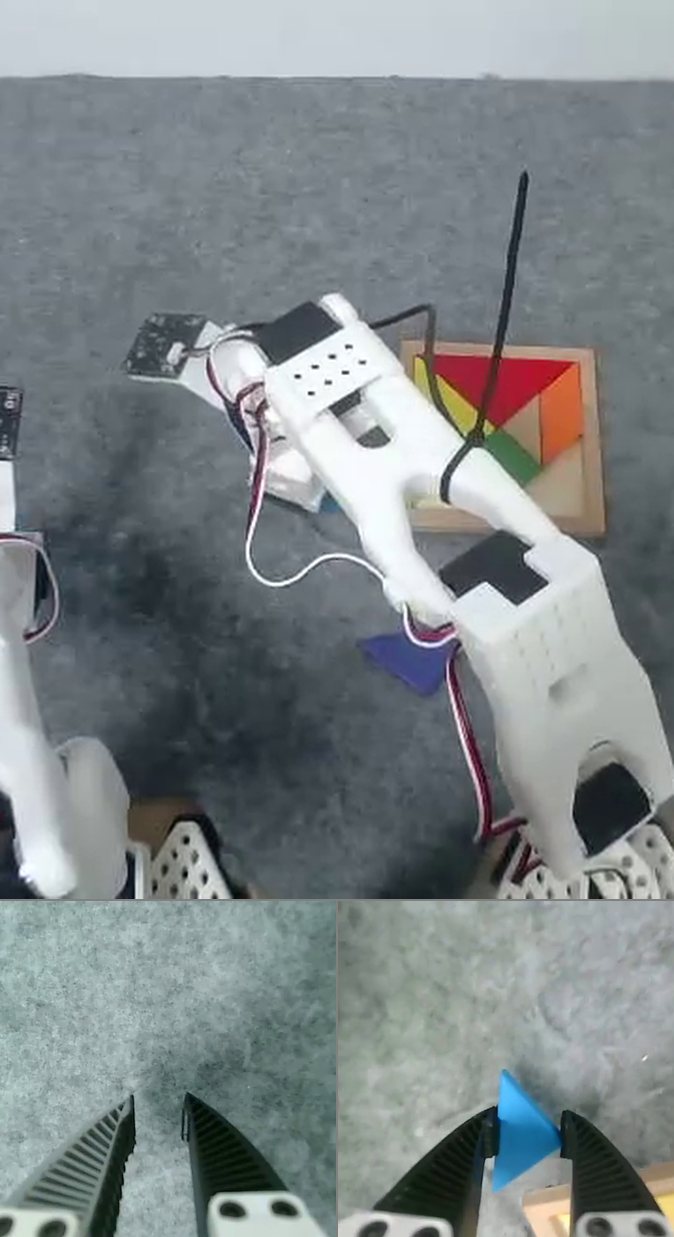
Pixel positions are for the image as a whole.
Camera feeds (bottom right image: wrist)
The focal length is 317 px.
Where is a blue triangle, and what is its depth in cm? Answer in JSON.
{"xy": [518, 1131], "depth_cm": 11.7}
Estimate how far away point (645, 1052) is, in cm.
12.2
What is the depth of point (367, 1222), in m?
0.071
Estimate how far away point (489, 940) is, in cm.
10.5
